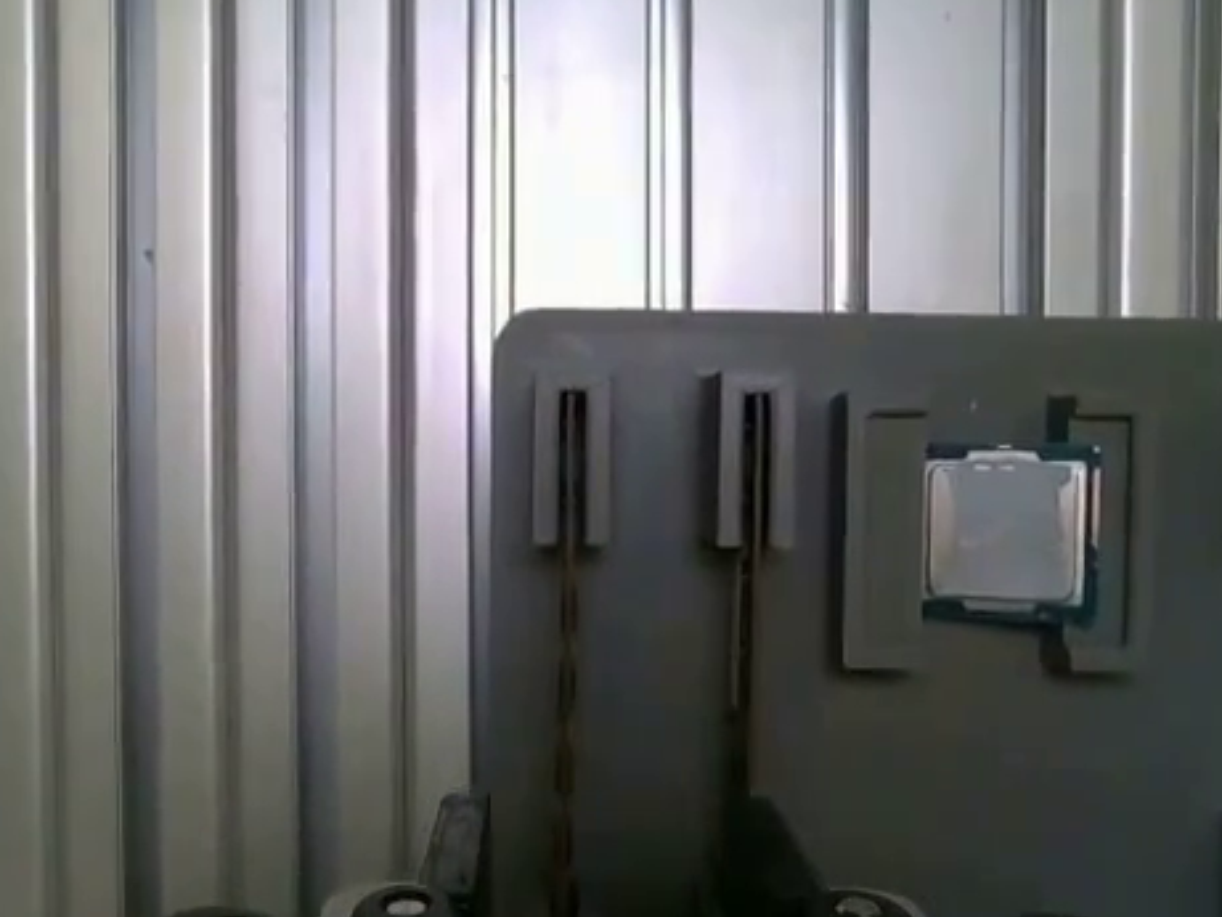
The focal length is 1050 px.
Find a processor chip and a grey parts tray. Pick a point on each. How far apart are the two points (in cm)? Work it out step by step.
Processor chip: pixel (1013, 512), depth: about 21.5 cm
Grey parts tray: pixel (990, 772), depth: about 22.6 cm
Difference across the image: about 5.6 cm
Depth difference = 22.6 - 21.5 = 1.1 cm
Distance = sqrt(difference across the image^2 + depth difference^2) = sqrt(5.6^2 + 1.1^2) = 5.7 cm
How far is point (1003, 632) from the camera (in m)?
0.225
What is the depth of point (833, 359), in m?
0.223
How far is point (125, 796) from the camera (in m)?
0.235
